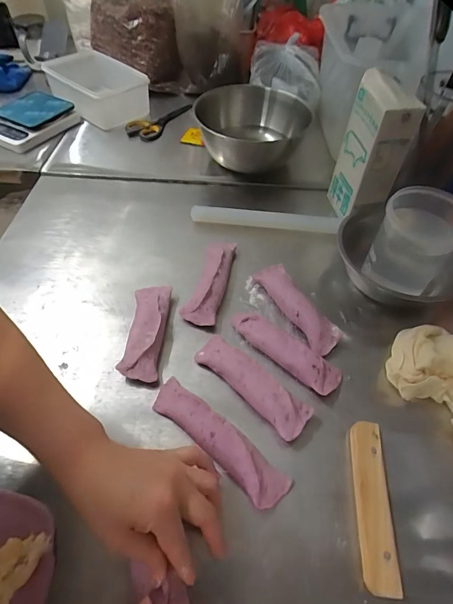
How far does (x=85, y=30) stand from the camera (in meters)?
0.965

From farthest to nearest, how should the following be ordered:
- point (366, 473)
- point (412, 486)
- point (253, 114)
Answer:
point (253, 114)
point (412, 486)
point (366, 473)

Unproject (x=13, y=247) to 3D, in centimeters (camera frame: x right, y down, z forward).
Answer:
(-33.6, -8.7, 56.0)

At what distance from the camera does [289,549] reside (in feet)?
1.092

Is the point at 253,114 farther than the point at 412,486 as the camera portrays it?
Yes

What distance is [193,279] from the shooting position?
0.510 meters

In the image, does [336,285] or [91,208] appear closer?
[336,285]

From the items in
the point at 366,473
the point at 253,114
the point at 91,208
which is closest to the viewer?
the point at 366,473

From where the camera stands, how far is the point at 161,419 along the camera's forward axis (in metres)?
0.403

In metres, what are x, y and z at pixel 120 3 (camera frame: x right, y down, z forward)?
(-0.234, -0.658, 0.781)

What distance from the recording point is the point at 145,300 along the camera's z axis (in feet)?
1.572

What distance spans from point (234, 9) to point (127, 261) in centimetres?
61.6

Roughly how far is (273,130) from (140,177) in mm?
286

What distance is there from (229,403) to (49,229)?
431 mm

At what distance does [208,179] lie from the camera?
0.675 meters

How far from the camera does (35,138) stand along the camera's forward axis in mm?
730

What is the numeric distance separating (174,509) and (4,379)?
0.167 meters

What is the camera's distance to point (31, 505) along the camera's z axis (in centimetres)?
34.4

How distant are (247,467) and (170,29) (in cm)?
89.2

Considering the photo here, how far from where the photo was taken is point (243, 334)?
0.462 m

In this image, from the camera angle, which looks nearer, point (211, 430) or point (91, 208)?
point (211, 430)

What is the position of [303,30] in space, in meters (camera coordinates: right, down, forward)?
(0.182, -0.642, 0.835)

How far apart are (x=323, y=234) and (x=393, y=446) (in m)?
0.331
